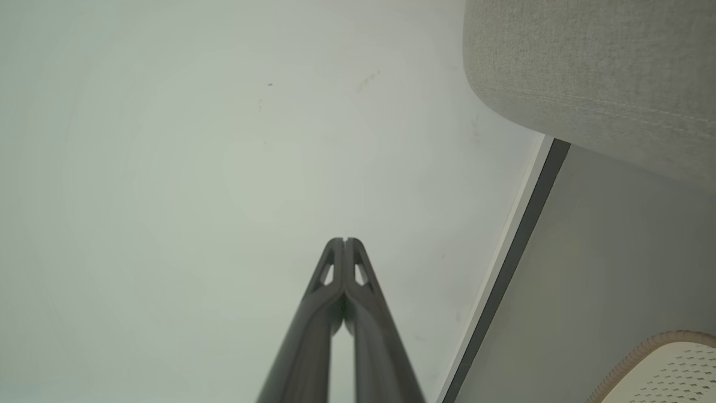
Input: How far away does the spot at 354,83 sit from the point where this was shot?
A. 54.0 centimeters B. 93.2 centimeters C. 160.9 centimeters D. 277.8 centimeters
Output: A
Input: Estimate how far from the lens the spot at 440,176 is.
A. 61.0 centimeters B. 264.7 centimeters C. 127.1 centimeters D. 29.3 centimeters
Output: A
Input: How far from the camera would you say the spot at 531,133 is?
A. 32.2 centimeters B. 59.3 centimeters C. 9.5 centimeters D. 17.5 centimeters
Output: B
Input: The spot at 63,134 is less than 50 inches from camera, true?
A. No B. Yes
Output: B
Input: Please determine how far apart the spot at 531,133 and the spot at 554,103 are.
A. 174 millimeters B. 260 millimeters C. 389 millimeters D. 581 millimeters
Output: C
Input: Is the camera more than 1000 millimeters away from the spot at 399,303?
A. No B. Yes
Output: A
